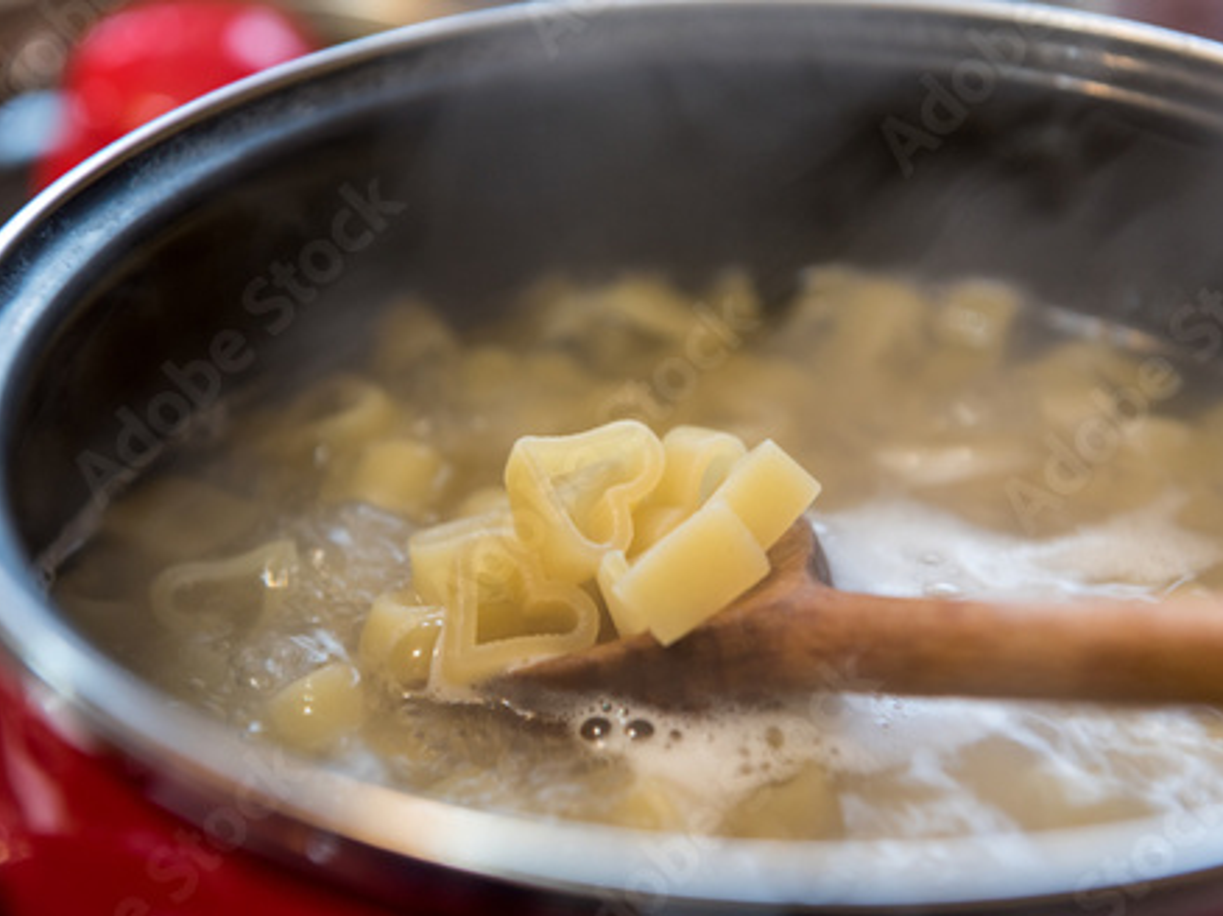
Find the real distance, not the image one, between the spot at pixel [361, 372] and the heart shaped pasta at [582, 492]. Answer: Roughly 82 millimeters
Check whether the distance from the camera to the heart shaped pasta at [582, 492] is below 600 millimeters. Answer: Yes
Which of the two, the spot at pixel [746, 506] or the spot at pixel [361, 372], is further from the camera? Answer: The spot at pixel [361, 372]
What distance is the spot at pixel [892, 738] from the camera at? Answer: Roughly 268 millimeters
